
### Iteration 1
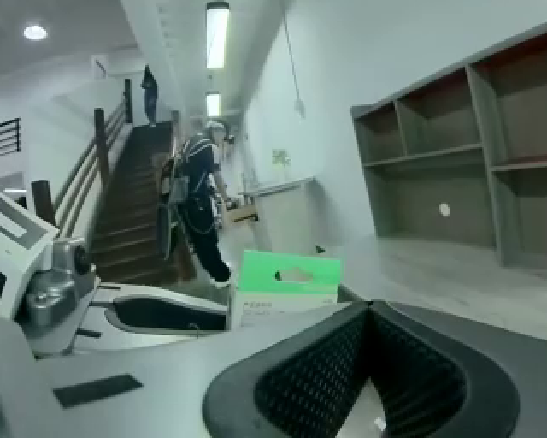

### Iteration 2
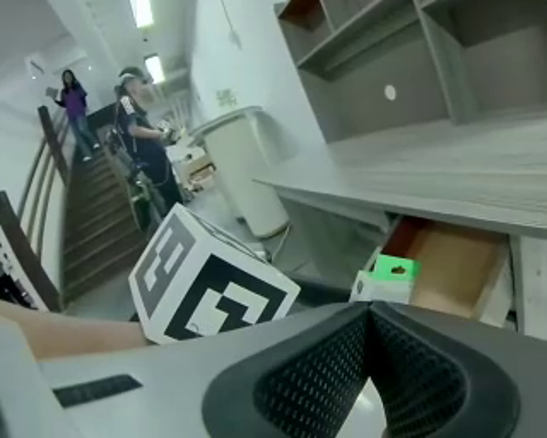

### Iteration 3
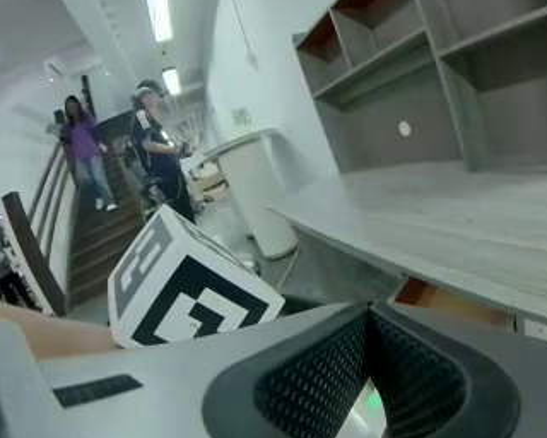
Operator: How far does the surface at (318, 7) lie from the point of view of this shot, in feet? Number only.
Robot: 2.7
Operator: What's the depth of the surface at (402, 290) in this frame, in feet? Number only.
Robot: 1.2
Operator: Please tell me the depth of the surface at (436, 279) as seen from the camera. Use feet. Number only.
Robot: 0.8
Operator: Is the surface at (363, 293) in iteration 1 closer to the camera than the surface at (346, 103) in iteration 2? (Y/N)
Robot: Y
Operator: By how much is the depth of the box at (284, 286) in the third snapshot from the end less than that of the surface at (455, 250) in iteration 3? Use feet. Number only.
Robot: 0.3
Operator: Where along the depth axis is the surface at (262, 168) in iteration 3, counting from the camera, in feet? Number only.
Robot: 5.0
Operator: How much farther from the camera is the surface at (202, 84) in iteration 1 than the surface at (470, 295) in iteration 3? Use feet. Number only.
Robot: 11.4
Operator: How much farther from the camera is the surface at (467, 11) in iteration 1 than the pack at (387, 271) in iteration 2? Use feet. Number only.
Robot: 0.6
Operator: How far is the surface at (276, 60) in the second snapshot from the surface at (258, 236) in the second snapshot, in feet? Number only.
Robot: 3.4
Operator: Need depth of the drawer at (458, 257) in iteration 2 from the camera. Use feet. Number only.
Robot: 1.0
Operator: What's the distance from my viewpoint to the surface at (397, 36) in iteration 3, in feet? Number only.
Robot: 1.8
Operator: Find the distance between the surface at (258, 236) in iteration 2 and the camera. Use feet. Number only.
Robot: 5.5
